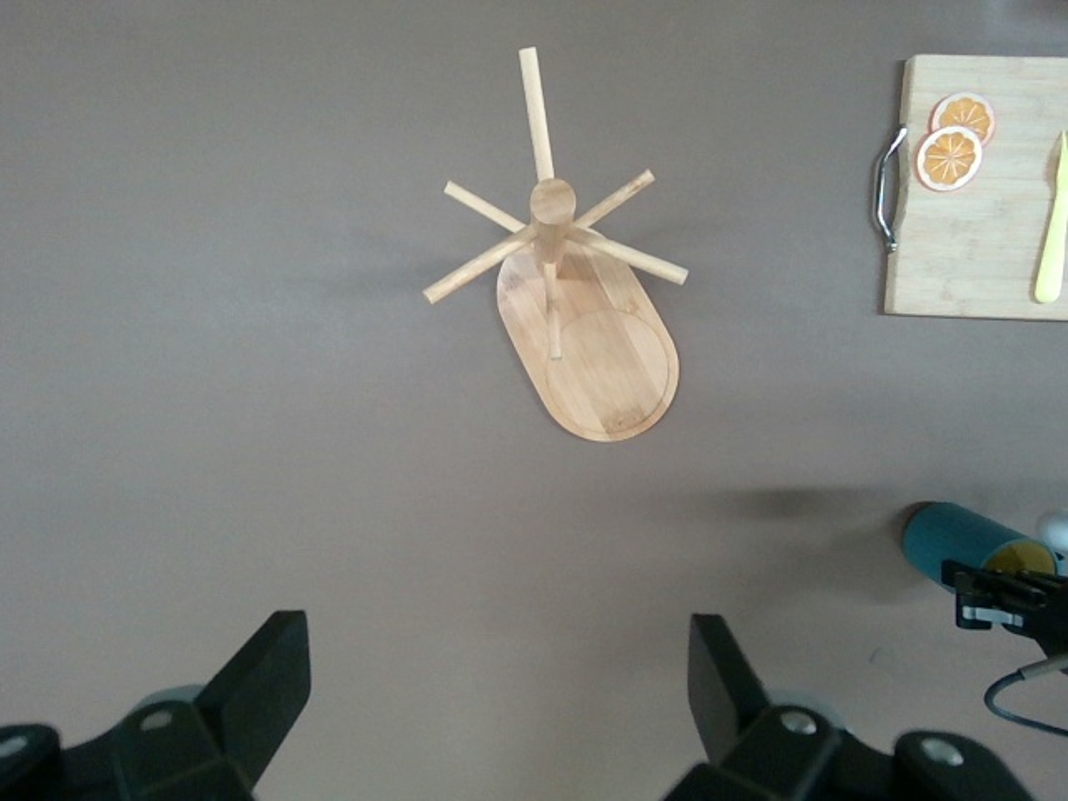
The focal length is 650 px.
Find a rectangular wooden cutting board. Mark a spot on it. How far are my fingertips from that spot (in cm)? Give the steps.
Where the fingertips would meet: pixel (498, 652), depth ≈ 16.4 cm
Rectangular wooden cutting board: pixel (970, 241), depth ≈ 60.9 cm
Ahead = object depth - fingertip depth = 60.9 - 16.4 = 44.5 cm
Right of the fingertips ≈ 42.0 cm
Down from the fingertips ≈ -22.0 cm
Straight-line distance = √(ahead² + right² + down²) = √(44.5² + 42.0² + (-22.0)²) = 65.0 cm
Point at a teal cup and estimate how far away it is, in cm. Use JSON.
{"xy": [943, 533], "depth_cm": 59.0}
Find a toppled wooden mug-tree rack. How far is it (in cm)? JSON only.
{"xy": [591, 341], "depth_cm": 62.4}
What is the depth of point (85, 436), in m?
0.643
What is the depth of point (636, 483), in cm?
64.9
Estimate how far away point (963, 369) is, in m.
0.638
